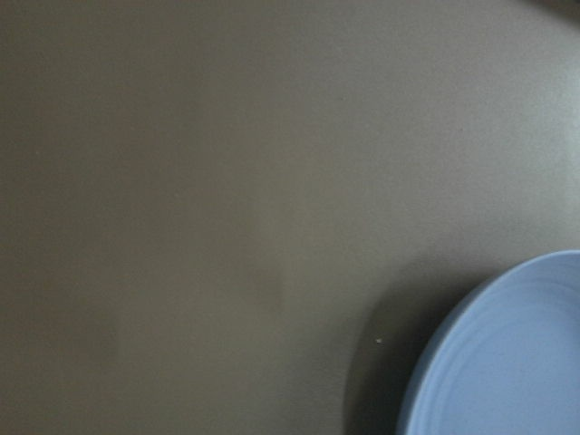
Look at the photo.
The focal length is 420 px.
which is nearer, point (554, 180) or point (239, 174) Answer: Point (239, 174) is closer to the camera.
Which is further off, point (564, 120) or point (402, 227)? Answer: Point (564, 120), I'd say.
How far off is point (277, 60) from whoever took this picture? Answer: Close to 201 millimeters.
